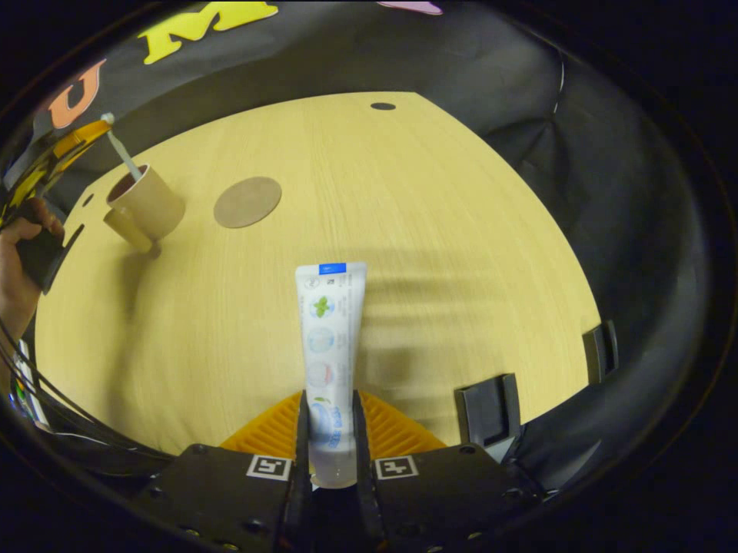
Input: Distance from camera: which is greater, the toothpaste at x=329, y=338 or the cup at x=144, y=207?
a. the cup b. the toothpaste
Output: a
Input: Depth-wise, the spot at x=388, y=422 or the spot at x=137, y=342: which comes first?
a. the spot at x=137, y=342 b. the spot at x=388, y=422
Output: b
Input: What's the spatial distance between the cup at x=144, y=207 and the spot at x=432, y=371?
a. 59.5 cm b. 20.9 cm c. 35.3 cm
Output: c
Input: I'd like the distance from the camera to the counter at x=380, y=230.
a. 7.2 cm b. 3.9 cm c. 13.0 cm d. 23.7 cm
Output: d
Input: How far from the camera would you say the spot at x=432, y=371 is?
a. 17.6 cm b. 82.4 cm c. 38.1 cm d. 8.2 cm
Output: a
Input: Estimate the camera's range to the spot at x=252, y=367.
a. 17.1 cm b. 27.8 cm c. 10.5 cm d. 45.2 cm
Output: a
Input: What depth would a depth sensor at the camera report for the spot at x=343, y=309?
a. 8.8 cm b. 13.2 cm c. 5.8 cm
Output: b
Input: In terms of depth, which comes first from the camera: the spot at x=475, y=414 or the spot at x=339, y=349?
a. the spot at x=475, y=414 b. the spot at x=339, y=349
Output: b
